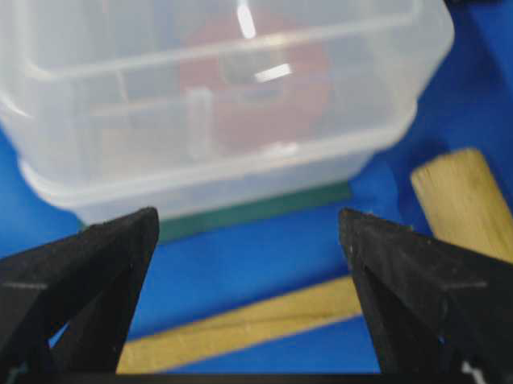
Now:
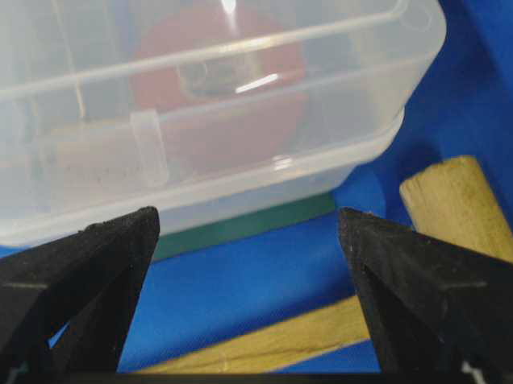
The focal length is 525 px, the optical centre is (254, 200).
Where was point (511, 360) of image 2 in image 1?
on the gripper
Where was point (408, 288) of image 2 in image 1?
on the gripper
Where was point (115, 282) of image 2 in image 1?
on the gripper
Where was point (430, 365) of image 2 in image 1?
on the gripper
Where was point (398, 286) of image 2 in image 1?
on the gripper
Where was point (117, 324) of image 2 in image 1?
on the gripper
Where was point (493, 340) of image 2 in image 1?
on the gripper
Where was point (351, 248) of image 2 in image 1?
on the gripper
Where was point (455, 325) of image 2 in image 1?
on the gripper
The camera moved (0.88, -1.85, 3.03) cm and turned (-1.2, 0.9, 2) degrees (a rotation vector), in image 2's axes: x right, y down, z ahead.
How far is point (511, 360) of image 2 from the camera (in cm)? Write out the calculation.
In image 1: it moves with the camera, so can't triangulate
Depth ≈ 7.8 cm
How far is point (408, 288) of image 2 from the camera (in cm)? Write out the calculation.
In image 1: it moves with the camera, so can't triangulate
Depth ≈ 10.1 cm
